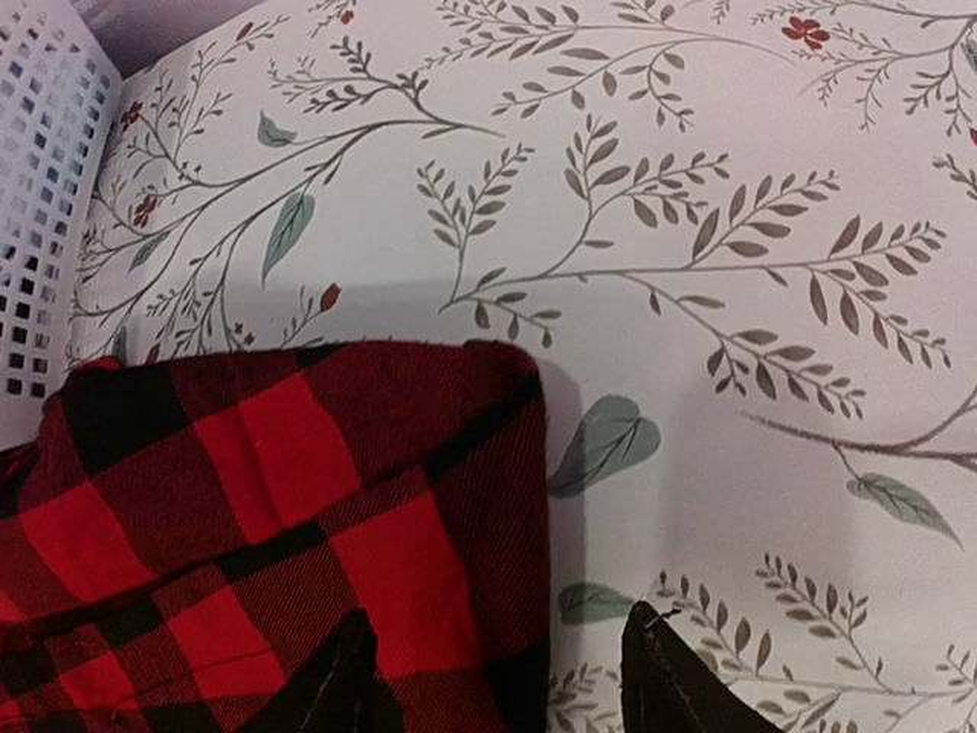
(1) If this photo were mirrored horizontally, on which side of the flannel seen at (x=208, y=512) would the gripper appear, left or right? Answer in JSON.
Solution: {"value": "left"}
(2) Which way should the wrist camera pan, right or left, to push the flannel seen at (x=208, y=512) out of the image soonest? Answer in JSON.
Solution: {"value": "right"}
